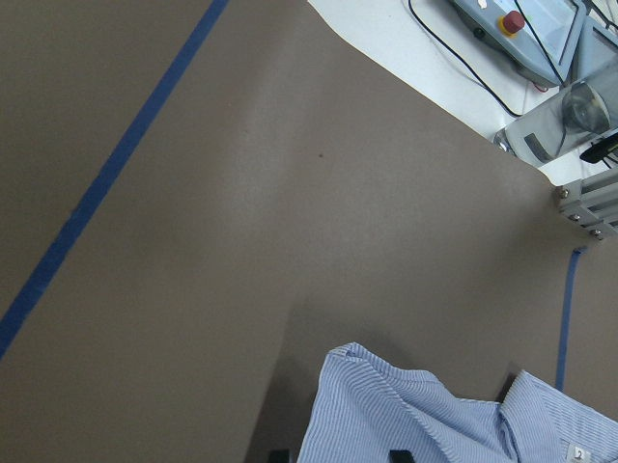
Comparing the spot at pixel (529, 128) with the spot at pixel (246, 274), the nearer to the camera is the spot at pixel (246, 274).
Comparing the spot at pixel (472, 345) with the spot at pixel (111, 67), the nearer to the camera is the spot at pixel (111, 67).
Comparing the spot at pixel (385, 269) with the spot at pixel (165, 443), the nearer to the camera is the spot at pixel (165, 443).
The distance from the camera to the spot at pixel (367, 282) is 33.3 cm.
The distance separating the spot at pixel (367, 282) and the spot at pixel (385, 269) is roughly 2.0 cm.
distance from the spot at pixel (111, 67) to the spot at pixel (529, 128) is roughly 48.8 cm
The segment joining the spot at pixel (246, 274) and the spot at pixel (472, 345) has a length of 19.5 cm.
